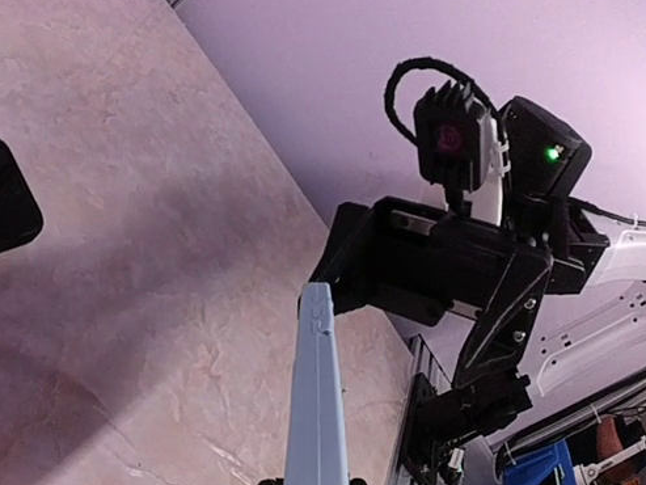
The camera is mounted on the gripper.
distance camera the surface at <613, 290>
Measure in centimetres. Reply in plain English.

That's 63.9 cm.

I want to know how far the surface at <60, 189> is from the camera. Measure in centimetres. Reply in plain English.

The surface at <60, 189> sits about 28.3 cm away.

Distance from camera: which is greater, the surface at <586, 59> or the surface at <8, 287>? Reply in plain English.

The surface at <586, 59> is farther.

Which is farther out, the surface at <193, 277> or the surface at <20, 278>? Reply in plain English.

The surface at <193, 277> sits farther back.

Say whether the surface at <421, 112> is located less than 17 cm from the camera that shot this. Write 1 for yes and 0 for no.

0

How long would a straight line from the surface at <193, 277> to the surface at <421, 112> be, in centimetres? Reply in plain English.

That's roughly 22.4 cm.

